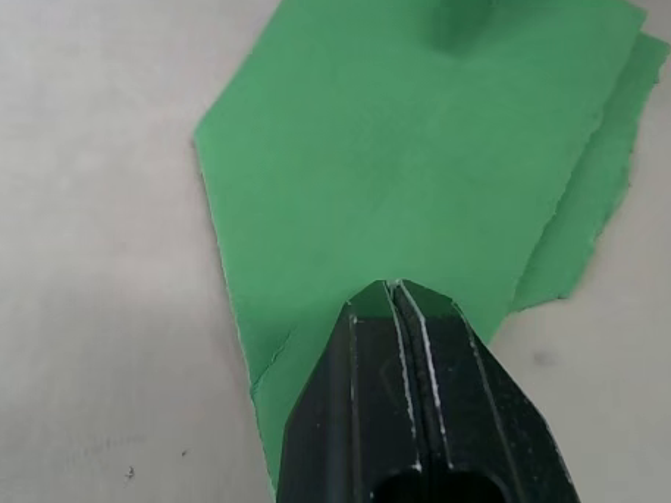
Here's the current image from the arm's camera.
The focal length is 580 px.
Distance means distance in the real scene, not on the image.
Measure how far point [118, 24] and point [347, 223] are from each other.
8.4 cm
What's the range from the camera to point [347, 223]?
10.8 cm
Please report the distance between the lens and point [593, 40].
12.9 cm
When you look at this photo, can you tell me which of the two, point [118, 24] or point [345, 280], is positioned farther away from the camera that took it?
point [118, 24]
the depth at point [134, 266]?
11.2 cm
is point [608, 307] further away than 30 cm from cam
no
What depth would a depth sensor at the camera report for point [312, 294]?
10.2 cm
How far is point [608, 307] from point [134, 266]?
9.3 cm
